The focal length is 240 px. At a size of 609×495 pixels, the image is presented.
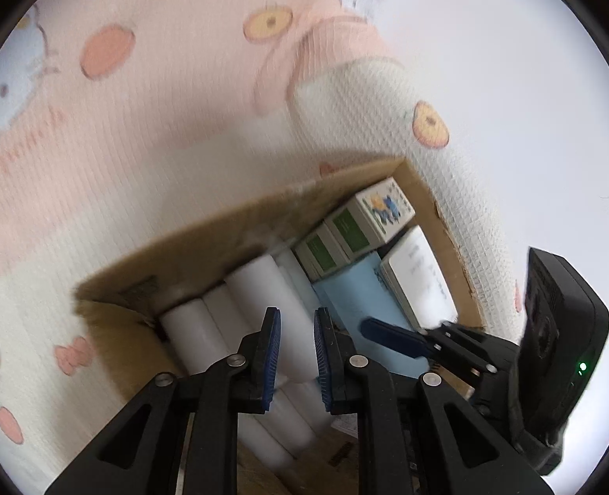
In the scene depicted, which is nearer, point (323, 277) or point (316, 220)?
point (316, 220)

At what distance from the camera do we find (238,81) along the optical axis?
281 millimetres

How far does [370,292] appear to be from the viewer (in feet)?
0.693

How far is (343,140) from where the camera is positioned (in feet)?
0.922

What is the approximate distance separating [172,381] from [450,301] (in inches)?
11.36

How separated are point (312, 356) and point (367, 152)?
23.1 centimetres

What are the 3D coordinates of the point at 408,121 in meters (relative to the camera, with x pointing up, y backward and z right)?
(0.141, -0.222, 0.116)

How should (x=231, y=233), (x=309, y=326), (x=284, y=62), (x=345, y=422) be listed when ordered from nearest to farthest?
(x=231, y=233), (x=309, y=326), (x=345, y=422), (x=284, y=62)

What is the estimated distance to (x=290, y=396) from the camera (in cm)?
22.7

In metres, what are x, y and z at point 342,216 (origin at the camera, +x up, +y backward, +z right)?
(0.028, -0.215, 0.034)

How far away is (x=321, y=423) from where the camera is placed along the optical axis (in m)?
0.221

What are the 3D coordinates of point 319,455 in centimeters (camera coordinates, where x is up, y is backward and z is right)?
(-21.8, -18.2, 1.7)

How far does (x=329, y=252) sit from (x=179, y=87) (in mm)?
286

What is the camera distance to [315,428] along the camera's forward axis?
0.218 metres

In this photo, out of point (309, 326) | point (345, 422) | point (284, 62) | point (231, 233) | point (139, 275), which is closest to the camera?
point (139, 275)

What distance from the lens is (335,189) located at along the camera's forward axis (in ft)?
0.567

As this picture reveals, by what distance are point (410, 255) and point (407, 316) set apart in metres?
0.061

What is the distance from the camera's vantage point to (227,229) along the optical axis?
0.116 m

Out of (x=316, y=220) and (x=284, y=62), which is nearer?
(x=316, y=220)

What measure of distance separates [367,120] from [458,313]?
26.2 centimetres

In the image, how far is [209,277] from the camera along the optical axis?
164 mm

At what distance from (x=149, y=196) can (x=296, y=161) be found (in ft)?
0.695

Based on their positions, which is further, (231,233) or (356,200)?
(356,200)
